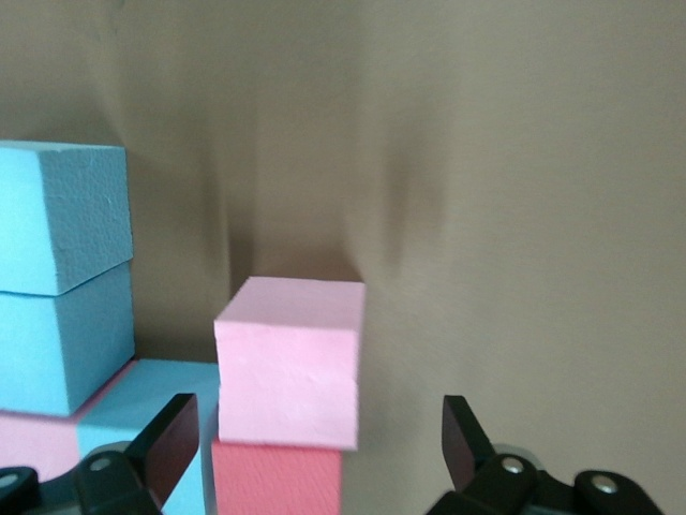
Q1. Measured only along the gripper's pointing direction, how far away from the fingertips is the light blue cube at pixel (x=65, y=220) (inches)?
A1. roughly 0.6in

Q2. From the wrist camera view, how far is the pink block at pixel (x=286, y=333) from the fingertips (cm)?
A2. roughly 3.7cm

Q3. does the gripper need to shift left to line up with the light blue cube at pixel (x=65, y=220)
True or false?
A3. true

